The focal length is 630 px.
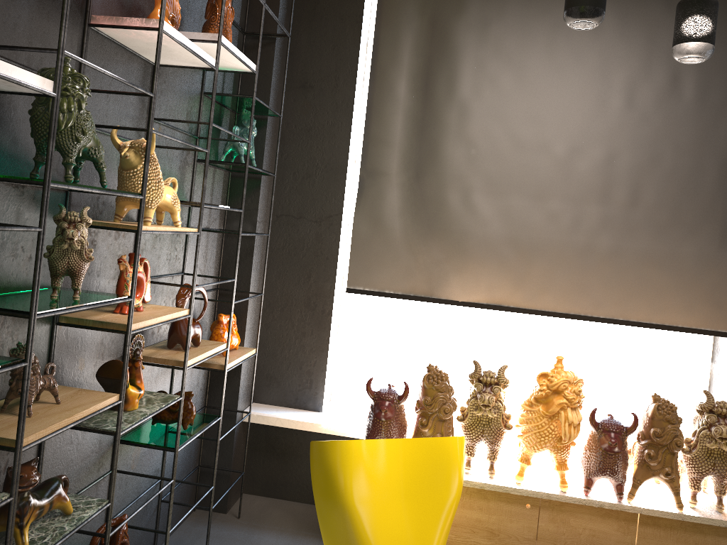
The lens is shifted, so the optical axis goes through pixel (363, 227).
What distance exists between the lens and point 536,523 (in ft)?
9.97

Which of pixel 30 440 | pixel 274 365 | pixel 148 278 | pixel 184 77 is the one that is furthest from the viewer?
pixel 274 365

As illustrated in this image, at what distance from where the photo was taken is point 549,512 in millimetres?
3032

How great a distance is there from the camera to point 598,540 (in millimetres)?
2999

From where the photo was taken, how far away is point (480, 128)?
12.1 ft

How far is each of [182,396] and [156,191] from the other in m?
0.87

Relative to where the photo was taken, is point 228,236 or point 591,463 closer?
point 591,463

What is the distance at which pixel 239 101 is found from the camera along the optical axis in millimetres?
3234

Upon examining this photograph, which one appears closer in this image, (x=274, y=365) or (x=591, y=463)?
(x=591, y=463)

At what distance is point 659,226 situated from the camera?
11.7 feet

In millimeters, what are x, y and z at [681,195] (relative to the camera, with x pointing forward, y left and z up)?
(3560, -1805, 179)

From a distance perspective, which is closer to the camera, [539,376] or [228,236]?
[539,376]

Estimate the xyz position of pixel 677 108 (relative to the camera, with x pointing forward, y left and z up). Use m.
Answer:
(3.57, -1.79, 0.67)

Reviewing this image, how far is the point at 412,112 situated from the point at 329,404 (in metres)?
1.91

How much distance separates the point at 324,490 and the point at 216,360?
3.33 feet

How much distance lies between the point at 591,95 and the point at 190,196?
232 cm

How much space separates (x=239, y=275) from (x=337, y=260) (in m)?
0.60

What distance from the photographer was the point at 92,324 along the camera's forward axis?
6.87 feet

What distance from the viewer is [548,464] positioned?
3.44m

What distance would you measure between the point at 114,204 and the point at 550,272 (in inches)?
94.9

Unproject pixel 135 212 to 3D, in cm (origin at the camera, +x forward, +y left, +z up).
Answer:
(256, 93, 6)

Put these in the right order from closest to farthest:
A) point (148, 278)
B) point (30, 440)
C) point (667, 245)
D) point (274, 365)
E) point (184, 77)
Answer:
1. point (30, 440)
2. point (148, 278)
3. point (184, 77)
4. point (667, 245)
5. point (274, 365)

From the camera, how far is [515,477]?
10.1ft
